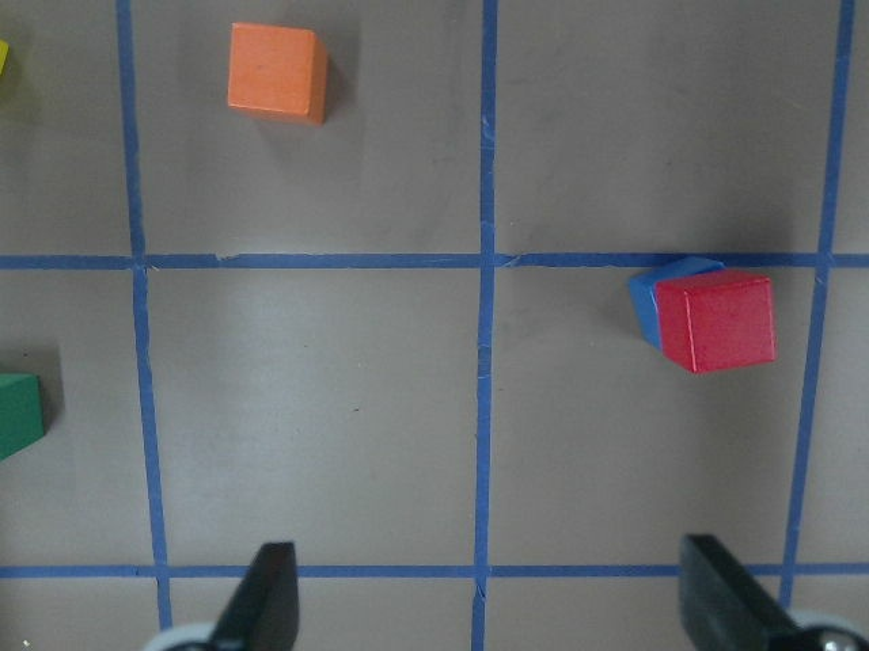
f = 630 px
To be in line with the green cube, the fingertips should slide 30.3 cm left.
Moving straight along its axis, the tool tip reaches the level of the green cube after 27.6 cm.
